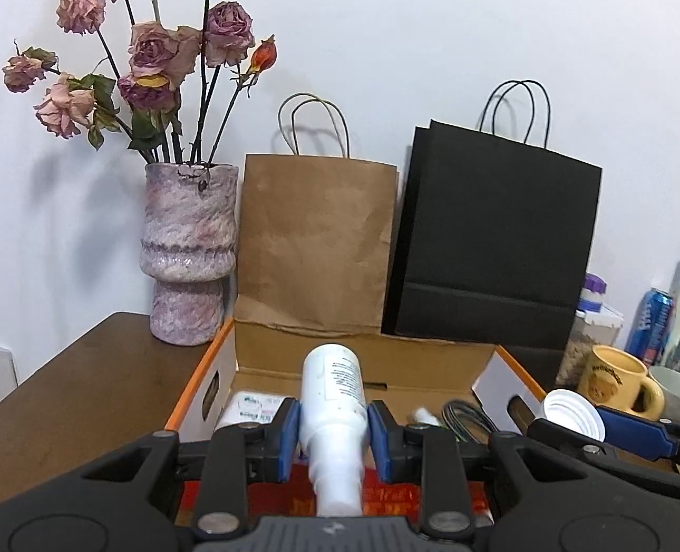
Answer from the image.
<question>Who's closer to the camera, the surface at (384, 10) or the surface at (633, 233)?
A: the surface at (633, 233)
B: the surface at (384, 10)</question>
<answer>B</answer>
<question>Please report the distance between the lens and the surface at (609, 184).
A: 54.9 centimetres
B: 29.1 centimetres
C: 103.6 centimetres
D: 195.6 centimetres</question>
<answer>A</answer>
<question>What's the camera-distance offset of the surface at (62, 281) beyond the surface at (564, 368)?
A: 8.7 centimetres
B: 4.5 centimetres</question>
<answer>A</answer>
<question>How far off is the surface at (186, 125) from whoever took this picture?
A: 86.8 centimetres
B: 53.7 centimetres
C: 226.6 centimetres
D: 140.3 centimetres</question>
<answer>B</answer>
<question>Estimate how far from the lens the surface at (585, 42) is.
A: 88.8 centimetres
B: 48.6 centimetres
C: 162.3 centimetres</question>
<answer>B</answer>
<question>Distance of the surface at (62, 281) relative to the surface at (384, 10)?
A: 143.6 centimetres
B: 71.6 centimetres</question>
<answer>B</answer>
